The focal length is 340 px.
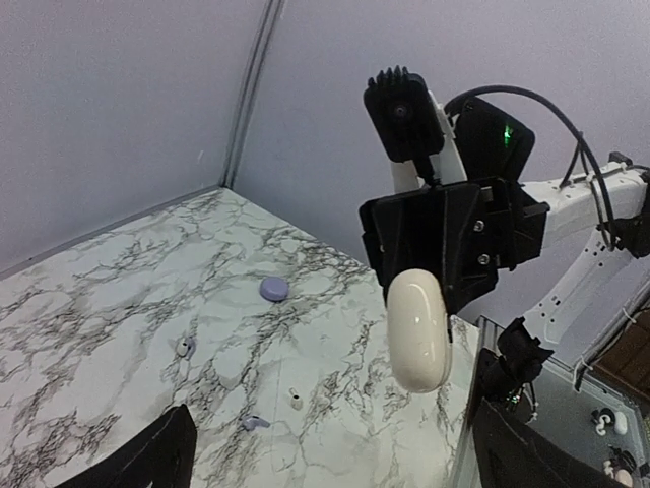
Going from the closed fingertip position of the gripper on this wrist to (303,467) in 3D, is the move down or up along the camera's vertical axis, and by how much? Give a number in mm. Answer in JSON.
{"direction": "down", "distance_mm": 198}

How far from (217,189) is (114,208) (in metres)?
0.283

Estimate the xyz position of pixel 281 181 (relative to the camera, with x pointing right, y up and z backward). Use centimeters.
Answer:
(-12.3, 17.2, -83.3)

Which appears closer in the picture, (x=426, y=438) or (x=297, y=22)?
(x=426, y=438)

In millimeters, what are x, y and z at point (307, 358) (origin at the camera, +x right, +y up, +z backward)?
(-36, -158, -487)

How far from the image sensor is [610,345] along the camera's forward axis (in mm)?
571

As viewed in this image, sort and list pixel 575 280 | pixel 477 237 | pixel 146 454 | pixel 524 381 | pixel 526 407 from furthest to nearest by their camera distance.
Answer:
1. pixel 526 407
2. pixel 524 381
3. pixel 575 280
4. pixel 477 237
5. pixel 146 454

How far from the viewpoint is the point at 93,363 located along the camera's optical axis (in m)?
0.350

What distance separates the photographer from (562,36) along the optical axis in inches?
17.55

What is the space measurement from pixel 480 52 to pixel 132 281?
737mm

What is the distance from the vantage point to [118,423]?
30.5cm

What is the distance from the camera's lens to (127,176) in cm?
58.4

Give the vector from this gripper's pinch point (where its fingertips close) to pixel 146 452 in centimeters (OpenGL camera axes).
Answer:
(-4.6, 0.4, 2.8)

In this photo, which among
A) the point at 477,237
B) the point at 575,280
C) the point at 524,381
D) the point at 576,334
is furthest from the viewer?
the point at 576,334

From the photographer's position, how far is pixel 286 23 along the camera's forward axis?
0.670 m

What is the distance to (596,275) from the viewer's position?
37.7 centimetres

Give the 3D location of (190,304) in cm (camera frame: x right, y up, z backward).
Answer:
(-21.7, -8.2, -49.4)

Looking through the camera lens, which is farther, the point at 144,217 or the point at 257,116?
the point at 257,116

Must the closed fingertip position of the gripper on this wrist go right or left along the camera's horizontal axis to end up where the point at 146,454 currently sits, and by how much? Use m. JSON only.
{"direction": "left", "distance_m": 0.046}

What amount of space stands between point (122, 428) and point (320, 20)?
0.807 m

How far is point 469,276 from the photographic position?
0.630 feet

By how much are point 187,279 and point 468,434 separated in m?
0.516

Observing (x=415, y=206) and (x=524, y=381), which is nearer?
(x=415, y=206)

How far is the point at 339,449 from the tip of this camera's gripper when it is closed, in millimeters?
343

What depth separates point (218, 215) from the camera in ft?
2.383

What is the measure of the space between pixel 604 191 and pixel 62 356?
681mm

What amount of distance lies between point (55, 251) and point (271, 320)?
1.341 ft
